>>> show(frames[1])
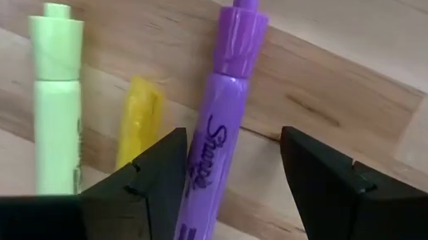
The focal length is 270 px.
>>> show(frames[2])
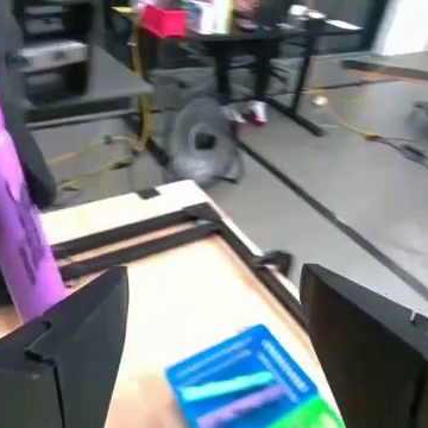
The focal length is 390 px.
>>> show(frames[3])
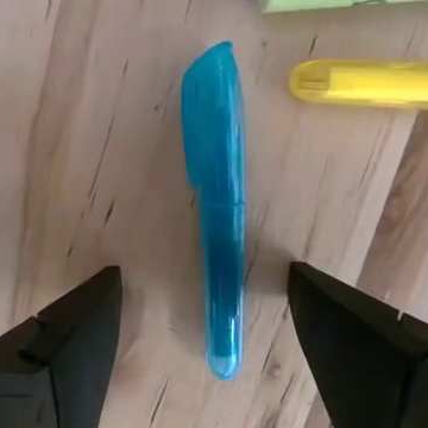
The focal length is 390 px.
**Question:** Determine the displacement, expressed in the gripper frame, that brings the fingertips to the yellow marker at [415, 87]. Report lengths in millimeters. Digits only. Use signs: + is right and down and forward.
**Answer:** (43, -53, -6)

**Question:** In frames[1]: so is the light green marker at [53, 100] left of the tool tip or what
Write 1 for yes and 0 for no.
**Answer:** 1

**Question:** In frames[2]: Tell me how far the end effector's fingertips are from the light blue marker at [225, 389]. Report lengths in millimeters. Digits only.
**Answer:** 426

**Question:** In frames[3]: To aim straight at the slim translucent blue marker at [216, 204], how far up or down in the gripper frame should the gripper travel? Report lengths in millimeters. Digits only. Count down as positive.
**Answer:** -26

